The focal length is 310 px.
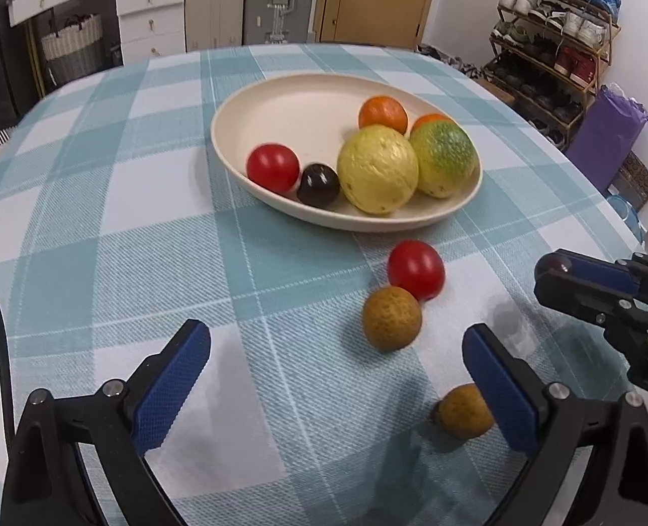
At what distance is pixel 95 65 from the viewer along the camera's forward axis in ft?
3.23

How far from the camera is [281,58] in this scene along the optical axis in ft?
1.13

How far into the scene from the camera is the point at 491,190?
0.736 feet

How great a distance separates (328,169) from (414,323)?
0.10 metres

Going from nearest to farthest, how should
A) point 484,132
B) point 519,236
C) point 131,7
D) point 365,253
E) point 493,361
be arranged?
point 493,361 → point 365,253 → point 519,236 → point 484,132 → point 131,7

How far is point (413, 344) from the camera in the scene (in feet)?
0.47

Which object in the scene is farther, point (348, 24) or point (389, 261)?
point (348, 24)

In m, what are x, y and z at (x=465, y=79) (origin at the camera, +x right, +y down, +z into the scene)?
(0.234, -0.299, 0.405)

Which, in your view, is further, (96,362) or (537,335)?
(537,335)

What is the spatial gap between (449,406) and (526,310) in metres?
0.09

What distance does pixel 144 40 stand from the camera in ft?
3.34

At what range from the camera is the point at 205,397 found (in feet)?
0.38

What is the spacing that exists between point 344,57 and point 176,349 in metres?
0.44

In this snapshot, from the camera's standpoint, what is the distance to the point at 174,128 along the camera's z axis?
0.733 feet

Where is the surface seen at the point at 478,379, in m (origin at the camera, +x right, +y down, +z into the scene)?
(0.053, 0.042, 0.093)

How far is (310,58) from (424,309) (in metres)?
0.37

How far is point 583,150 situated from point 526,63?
25.17 inches

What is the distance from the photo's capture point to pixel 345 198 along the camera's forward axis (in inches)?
7.19

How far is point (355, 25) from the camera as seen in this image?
172.9cm

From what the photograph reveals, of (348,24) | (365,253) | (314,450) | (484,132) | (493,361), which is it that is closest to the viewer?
(493,361)

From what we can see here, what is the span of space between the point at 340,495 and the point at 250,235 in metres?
0.14

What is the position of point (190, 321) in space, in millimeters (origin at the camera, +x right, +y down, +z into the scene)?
(-49, 22, 104)

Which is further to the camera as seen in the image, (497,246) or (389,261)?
(497,246)
